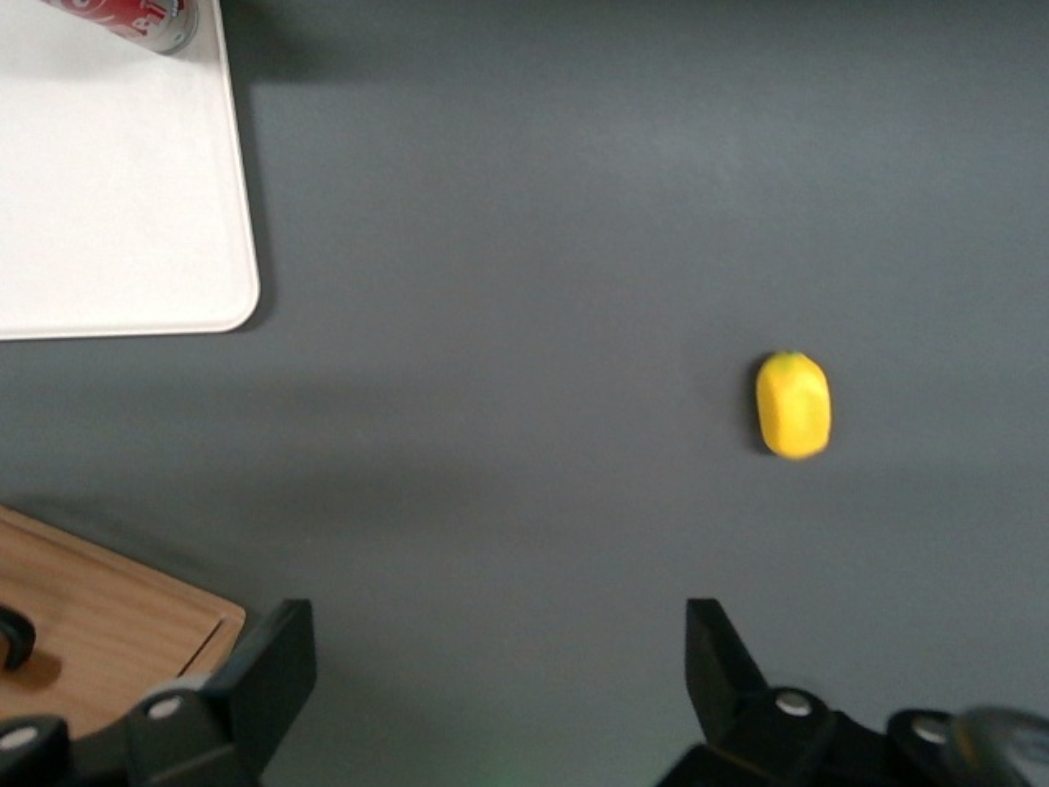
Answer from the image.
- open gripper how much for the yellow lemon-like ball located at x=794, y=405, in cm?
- ~5.2 cm.
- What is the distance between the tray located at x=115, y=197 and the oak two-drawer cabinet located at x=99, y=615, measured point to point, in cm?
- ~29.7 cm.
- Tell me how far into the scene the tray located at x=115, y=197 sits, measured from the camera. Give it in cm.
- ~43.6 cm.
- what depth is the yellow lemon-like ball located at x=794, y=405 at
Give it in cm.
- ~44.9 cm.
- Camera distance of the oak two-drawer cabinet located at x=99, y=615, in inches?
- ~17.6 in.
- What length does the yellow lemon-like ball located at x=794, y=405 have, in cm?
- ~8.0 cm.
